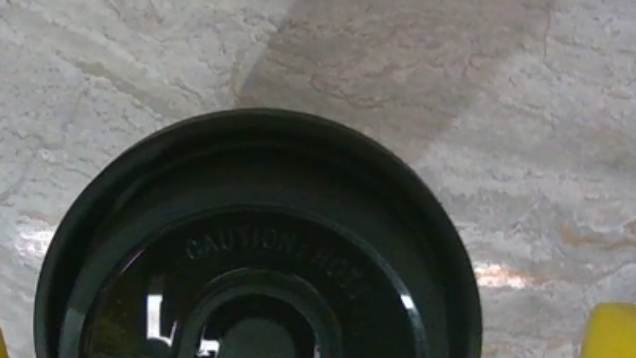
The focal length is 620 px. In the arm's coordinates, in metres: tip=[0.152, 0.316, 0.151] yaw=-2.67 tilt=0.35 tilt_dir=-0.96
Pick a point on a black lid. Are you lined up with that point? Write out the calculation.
Black lid: at (258, 302)
Spot straight below the gripper: (299, 302)
Offset right in the image ≈ -0.008 m
Offset up in the image ≈ 0.001 m
Image right, in the arm's axes = (cos(yaw), sin(yaw)) = (cos(-2.67), sin(-2.67)) = (-0.891, -0.454)
Image up, in the arm's axes = (-sin(yaw), cos(yaw)) = (0.454, -0.891)
Move = offset right · image right + offset up · image up = -0.008 · (-0.891, -0.454) + 0.001 · (0.454, -0.891) = (0.008, 0.003) m
New position = tip + move = (0.152, 0.316) + (0.008, 0.003) = (0.160, 0.319) m
Distance to move = √(0.008² + 0.003²) = 0.009 m
Lined up (within 0.02 m)? 0.009 < 0.02, so yes
